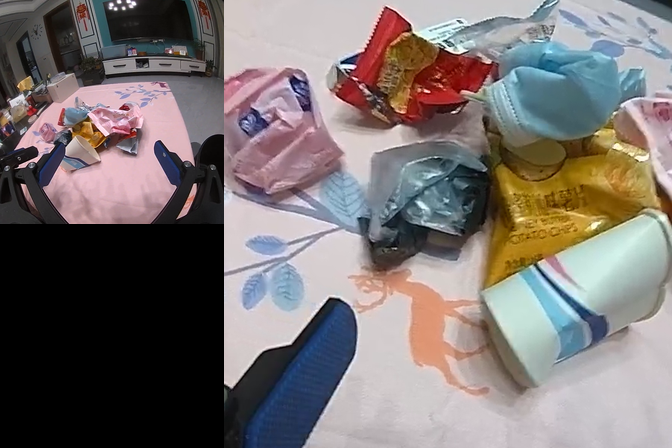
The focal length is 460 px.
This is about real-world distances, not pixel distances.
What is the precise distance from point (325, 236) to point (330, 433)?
0.12m

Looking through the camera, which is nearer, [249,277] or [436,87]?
[249,277]

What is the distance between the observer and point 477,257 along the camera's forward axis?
0.29m

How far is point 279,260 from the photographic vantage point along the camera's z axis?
25.4 cm

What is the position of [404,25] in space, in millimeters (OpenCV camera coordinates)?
(-36, -141, 310)

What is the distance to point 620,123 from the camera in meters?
0.27

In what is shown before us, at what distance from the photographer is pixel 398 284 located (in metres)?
0.26

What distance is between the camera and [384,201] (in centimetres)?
25.4

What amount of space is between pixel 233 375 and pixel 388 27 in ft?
0.81

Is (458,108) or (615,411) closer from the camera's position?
(615,411)

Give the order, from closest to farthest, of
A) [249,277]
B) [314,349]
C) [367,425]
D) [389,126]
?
[314,349] < [367,425] < [249,277] < [389,126]

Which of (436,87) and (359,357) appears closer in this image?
(359,357)

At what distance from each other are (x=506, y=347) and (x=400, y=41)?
0.717 ft

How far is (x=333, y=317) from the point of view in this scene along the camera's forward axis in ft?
0.35

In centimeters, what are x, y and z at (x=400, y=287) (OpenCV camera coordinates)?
(-2.8, 3.6, 26.3)

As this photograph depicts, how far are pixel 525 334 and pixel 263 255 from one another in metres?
0.15

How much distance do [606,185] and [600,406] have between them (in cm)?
13.3

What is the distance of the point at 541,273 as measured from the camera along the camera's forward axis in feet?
0.72

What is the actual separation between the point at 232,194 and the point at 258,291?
7.0 cm

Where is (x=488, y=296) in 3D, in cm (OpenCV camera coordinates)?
(1.9, 3.5, 22.3)

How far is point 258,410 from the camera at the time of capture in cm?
7.4

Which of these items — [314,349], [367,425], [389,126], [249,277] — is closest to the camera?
[314,349]

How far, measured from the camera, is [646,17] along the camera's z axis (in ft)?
1.90
